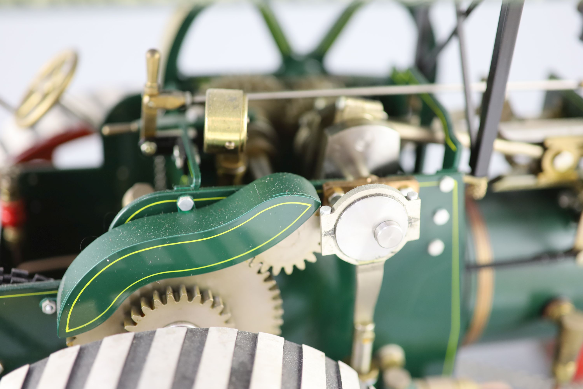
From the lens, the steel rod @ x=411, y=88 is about 9.0 inches away.
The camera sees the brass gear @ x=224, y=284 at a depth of 7.8 inches.
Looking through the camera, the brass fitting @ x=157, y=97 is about 8.2 inches away.
